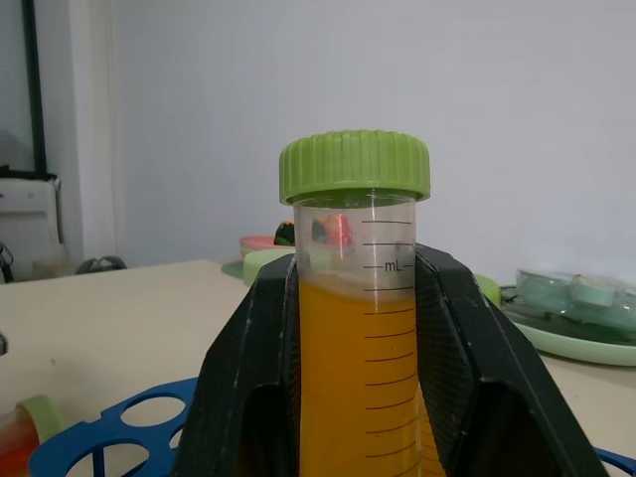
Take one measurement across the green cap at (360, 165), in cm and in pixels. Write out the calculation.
True size: about 3.2 cm
Edges: (279, 168), (428, 163)
Size in the image = sqrt((428 - 279)^2 + (168 - 163)^2) = 149 px
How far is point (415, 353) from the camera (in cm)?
8.4
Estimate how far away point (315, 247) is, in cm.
8.3
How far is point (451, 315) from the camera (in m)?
0.066
